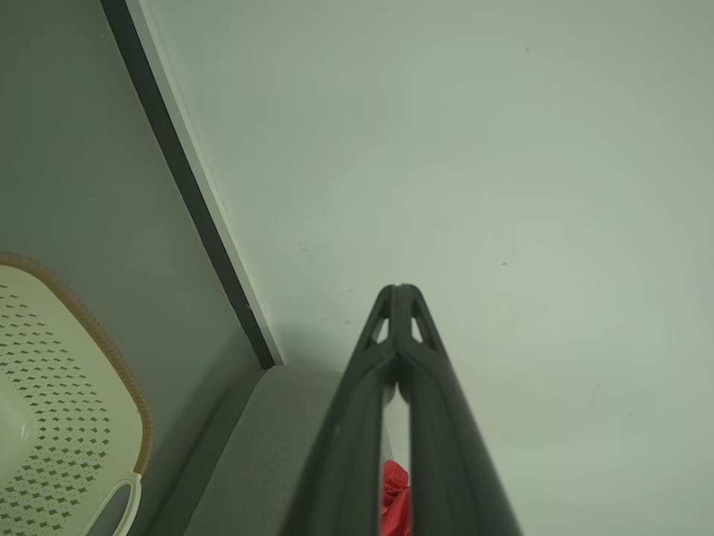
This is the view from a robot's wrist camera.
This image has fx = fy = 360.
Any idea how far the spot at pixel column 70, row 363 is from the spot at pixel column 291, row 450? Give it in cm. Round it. 37 cm
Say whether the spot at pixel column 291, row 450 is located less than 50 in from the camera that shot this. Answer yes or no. Yes
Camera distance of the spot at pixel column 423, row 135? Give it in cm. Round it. 56 cm
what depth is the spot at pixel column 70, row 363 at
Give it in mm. 381 mm
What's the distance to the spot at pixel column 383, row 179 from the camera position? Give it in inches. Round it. 24 in
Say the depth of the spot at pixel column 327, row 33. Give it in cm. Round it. 50 cm
